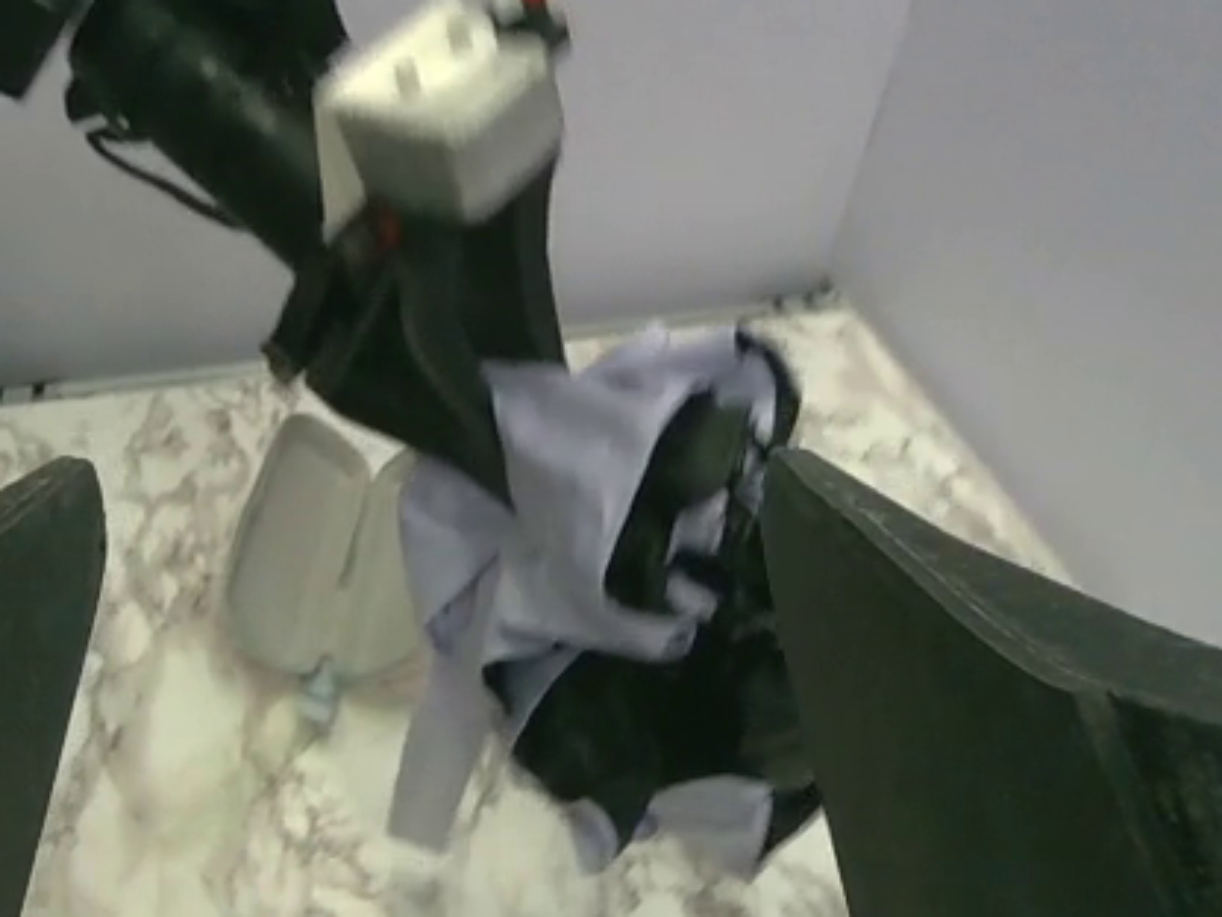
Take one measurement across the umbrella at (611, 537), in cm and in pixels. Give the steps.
Real span ≈ 15.9 cm
Opposite edges: (600, 866), (618, 349)
Span in pixels = √((618 - 600)² + (866 - 349)²) = 517 px
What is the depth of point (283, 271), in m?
0.89
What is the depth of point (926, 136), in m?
0.87
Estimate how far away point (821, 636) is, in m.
0.12
